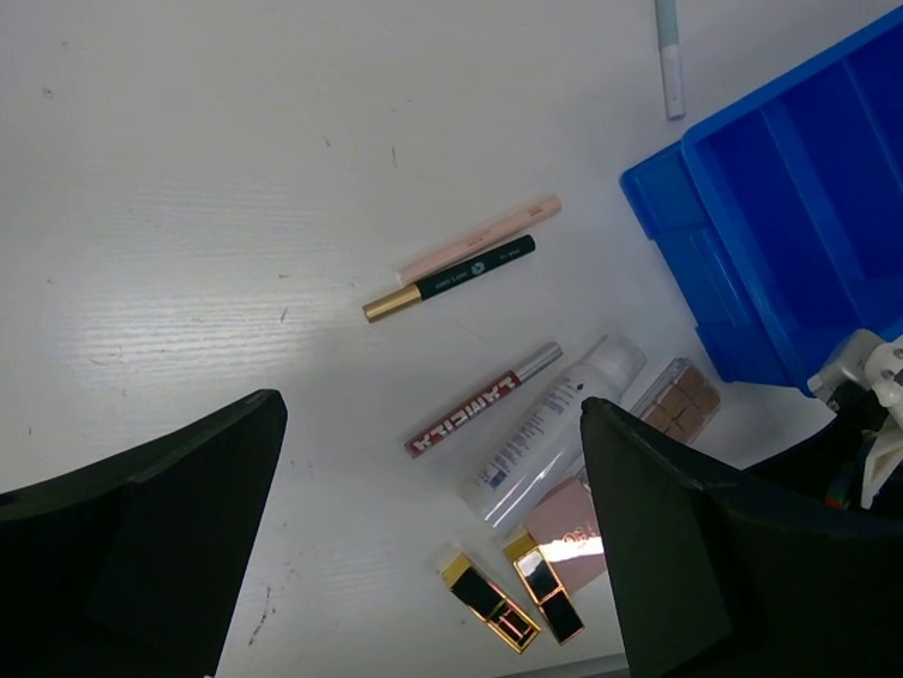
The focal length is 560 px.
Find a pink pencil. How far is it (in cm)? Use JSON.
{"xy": [546, 208], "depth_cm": 40.2}
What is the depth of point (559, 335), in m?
0.41
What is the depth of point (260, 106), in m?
0.36
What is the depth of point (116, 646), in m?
0.08
